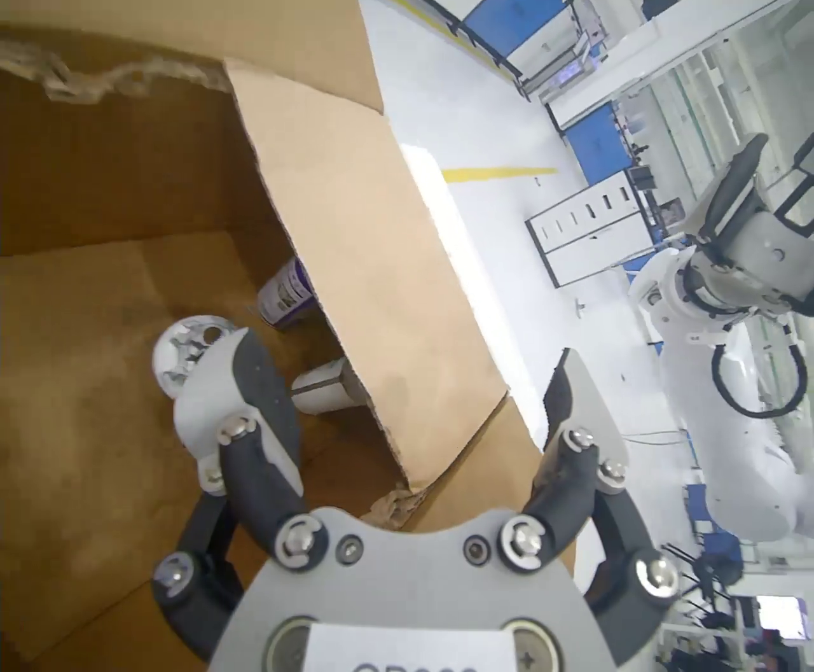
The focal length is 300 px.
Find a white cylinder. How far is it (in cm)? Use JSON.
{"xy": [332, 385], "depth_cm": 22.4}
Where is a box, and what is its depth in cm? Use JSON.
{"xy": [156, 206], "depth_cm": 19.7}
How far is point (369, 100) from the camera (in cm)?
20.8
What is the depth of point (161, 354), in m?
0.194
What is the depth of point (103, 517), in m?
0.163
